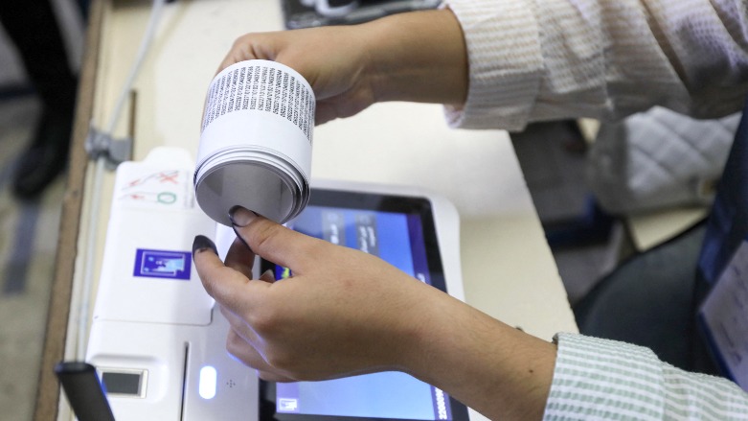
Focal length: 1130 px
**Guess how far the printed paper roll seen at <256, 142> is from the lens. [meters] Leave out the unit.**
0.681

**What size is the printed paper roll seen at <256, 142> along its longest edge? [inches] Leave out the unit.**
4.1

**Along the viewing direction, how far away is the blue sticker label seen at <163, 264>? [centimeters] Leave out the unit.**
81.0

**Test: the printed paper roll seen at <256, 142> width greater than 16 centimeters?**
no

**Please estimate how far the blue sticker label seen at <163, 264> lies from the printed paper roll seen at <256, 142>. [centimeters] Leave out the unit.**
17.1

